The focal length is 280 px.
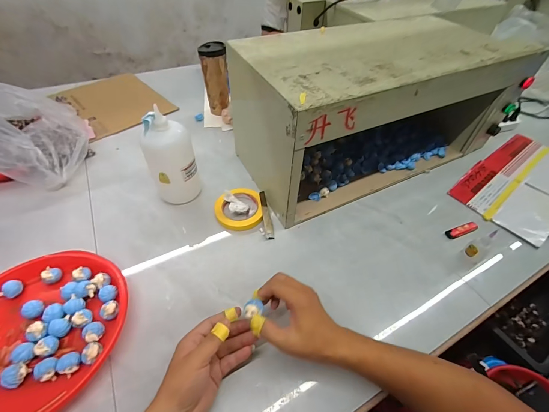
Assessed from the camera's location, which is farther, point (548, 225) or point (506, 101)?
point (506, 101)

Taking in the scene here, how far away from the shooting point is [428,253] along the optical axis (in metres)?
0.570

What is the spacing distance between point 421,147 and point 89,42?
2008 millimetres

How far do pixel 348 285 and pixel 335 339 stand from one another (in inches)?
5.93

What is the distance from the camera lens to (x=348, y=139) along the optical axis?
76.1 centimetres

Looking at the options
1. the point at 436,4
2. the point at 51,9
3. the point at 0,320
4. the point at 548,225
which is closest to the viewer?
the point at 436,4

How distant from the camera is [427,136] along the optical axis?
76.9 centimetres

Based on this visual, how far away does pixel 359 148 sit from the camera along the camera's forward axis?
28.62 inches

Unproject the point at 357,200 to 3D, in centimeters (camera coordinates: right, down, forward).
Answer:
(19.5, -1.4, 64.3)

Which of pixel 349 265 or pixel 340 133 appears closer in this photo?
pixel 340 133

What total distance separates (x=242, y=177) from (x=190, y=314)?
34.2 centimetres

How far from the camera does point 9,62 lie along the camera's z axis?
1588 millimetres

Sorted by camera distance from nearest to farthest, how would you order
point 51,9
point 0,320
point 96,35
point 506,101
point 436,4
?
1. point 436,4
2. point 0,320
3. point 506,101
4. point 51,9
5. point 96,35

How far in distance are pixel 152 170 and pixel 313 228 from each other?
355 millimetres

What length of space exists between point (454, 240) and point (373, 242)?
0.559 ft

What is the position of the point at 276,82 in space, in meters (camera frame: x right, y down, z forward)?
(0.003, -0.197, 0.435)

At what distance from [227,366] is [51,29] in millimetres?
2057

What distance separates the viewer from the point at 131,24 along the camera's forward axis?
1.721 metres

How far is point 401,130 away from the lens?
0.787 meters

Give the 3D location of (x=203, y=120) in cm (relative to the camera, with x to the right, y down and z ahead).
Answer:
(-21.3, -25.9, 83.2)

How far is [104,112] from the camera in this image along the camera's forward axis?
0.839 meters

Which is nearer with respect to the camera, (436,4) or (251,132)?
(436,4)

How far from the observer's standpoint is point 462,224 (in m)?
0.585
